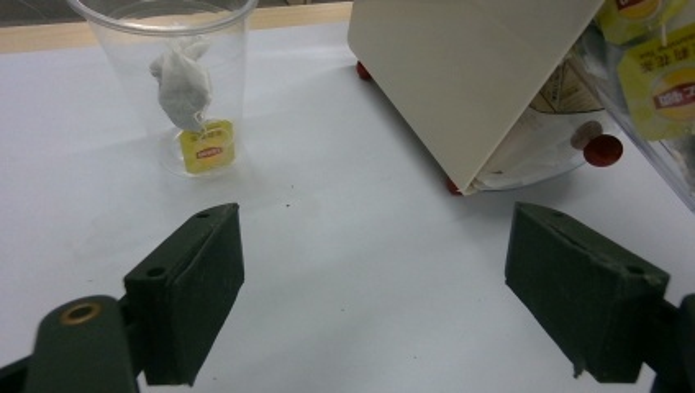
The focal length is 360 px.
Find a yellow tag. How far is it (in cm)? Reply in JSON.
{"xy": [205, 144], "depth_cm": 19.0}
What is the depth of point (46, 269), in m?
0.158
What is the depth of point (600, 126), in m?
0.183
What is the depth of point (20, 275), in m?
0.155
